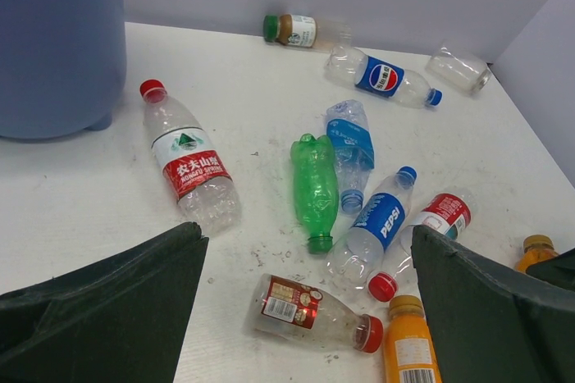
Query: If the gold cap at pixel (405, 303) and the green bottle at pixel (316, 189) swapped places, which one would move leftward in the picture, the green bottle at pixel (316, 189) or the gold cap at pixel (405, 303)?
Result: the gold cap
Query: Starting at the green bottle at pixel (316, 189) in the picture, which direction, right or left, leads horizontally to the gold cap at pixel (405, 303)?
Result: right
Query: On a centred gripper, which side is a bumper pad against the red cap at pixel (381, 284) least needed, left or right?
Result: left
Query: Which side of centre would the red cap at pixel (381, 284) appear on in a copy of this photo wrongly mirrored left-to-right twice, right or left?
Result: right
